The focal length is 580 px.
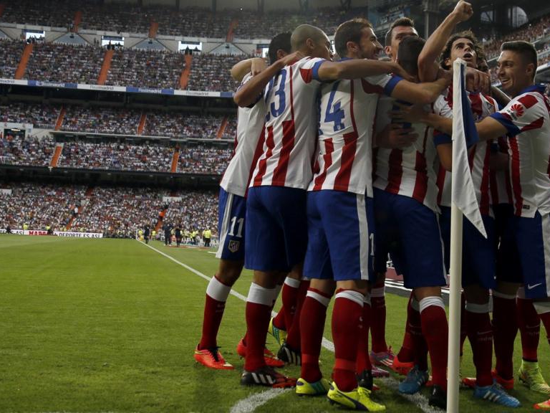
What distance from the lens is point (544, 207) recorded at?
3.96 m

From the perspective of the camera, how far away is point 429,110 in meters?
3.79

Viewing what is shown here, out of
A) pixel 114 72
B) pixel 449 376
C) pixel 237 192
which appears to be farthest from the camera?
pixel 114 72

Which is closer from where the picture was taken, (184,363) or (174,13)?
(184,363)

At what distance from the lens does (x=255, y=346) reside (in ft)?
13.4

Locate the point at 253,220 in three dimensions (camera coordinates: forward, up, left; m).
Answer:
(4.17, -0.10, 0.16)

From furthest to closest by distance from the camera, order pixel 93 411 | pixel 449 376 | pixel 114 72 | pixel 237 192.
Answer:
pixel 114 72
pixel 237 192
pixel 93 411
pixel 449 376

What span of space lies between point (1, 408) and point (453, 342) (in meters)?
2.38

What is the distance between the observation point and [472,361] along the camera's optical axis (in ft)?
16.9

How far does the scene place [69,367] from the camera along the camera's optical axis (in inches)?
164

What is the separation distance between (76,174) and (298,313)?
57.9 metres

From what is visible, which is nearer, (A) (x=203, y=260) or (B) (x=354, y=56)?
(B) (x=354, y=56)

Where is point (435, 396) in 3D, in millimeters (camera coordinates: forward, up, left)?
(3532, -1161, -978)

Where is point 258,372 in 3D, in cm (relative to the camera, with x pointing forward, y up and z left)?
(399, -114, 11)

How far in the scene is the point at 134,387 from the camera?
3.71 m

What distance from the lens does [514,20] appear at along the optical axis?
46010 mm

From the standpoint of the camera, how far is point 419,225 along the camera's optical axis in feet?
12.2

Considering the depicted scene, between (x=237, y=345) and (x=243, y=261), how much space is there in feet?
4.05

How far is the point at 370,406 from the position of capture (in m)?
3.45

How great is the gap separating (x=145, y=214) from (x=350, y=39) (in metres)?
52.7

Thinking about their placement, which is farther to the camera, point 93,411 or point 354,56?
point 354,56

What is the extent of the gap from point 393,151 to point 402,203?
0.41m

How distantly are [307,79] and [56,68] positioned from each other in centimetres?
6257
